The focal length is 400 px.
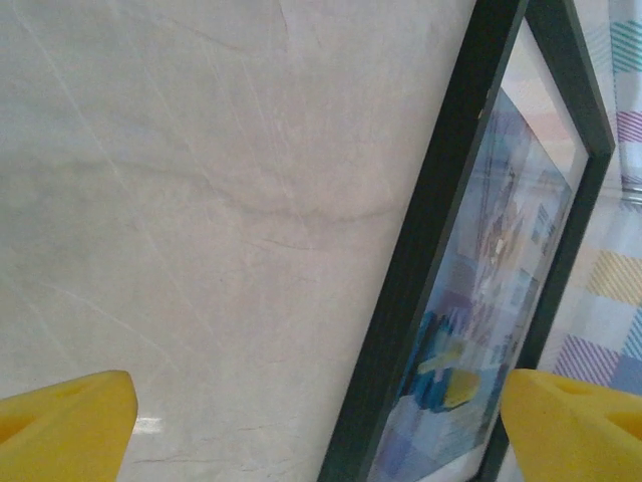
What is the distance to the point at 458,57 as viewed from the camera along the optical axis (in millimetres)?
227

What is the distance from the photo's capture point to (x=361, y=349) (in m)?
0.237

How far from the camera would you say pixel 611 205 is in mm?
706

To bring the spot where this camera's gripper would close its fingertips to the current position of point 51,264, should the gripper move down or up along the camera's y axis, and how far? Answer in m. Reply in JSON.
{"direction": "up", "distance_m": 0.029}

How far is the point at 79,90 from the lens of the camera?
10.6cm

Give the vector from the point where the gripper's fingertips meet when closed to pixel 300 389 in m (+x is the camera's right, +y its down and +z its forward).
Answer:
(-0.009, 0.041, 0.112)

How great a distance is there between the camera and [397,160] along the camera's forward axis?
0.213 meters

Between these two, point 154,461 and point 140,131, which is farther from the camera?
point 154,461

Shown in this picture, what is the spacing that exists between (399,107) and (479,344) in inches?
10.22

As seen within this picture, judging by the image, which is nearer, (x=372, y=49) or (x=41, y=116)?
(x=41, y=116)

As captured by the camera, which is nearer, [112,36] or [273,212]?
[112,36]

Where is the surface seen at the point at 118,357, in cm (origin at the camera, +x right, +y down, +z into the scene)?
(-6.6, 3.9, 13.2)

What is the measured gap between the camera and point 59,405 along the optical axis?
72 millimetres

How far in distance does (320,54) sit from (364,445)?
0.208 m

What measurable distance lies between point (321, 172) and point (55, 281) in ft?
0.357

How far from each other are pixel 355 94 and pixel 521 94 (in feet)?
0.621

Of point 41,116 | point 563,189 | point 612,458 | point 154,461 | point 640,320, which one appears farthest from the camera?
point 640,320

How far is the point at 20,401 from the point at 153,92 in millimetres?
88

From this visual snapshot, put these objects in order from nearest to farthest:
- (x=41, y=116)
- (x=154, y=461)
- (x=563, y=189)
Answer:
(x=41, y=116)
(x=154, y=461)
(x=563, y=189)

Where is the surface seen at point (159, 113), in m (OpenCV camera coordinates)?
(-0.048, -0.040, 0.122)

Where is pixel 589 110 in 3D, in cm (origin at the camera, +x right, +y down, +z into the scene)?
(26.4, -12.7, 37.6)

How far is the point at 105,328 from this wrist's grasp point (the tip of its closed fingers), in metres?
0.077

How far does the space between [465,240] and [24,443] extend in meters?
0.279

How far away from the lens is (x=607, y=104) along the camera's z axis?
1.686 ft

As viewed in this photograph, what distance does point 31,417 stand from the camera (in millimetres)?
69

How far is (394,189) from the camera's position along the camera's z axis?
21.8cm

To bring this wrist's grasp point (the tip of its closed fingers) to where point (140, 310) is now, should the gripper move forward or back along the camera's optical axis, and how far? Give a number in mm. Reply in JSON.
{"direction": "forward", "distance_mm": 41}
